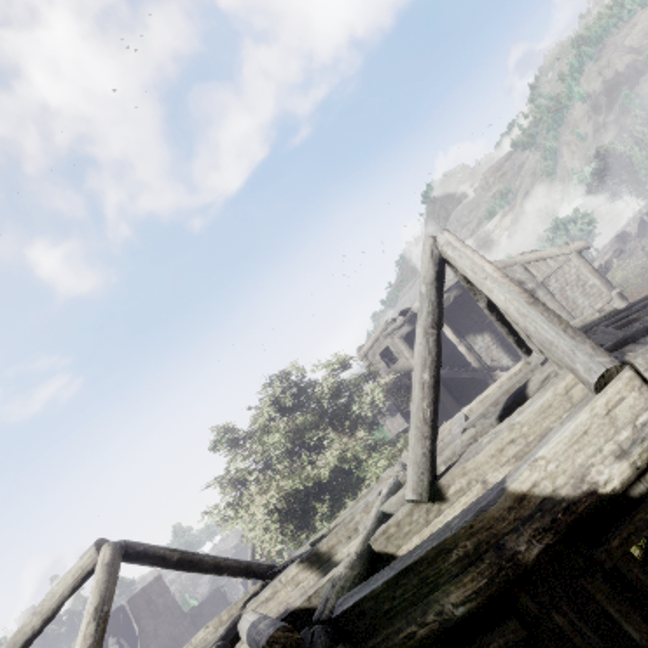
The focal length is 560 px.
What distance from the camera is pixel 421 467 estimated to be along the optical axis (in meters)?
8.60

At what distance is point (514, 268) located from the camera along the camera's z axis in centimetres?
2890

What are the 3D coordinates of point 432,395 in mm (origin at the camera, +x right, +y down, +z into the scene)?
(1807, 1152, 9056)

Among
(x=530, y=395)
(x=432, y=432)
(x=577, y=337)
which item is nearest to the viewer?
(x=577, y=337)

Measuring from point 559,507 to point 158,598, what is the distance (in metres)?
54.0

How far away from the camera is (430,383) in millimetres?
9133

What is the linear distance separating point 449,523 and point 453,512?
221cm

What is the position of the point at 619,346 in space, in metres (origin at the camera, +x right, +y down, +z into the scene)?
(4.23, 0.32, 7.69)

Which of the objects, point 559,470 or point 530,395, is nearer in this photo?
point 559,470

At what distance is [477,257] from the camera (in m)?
8.86

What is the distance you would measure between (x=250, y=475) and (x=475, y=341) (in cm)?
1349

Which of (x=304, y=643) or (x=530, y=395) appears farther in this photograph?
(x=530, y=395)

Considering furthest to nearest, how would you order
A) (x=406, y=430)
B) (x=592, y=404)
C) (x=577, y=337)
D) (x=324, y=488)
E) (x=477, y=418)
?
1. (x=406, y=430)
2. (x=324, y=488)
3. (x=477, y=418)
4. (x=577, y=337)
5. (x=592, y=404)

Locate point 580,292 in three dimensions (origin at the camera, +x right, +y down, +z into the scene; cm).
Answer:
(1331, -164, 2780)

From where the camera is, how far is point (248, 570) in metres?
14.8

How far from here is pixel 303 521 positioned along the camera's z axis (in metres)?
23.9

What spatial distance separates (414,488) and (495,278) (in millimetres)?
3375

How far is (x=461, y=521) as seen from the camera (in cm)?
619

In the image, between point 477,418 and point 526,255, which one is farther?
point 526,255

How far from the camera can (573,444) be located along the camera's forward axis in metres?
5.79

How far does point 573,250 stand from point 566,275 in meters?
1.38

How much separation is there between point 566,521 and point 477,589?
1.19 m

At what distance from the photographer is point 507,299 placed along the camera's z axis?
7595mm
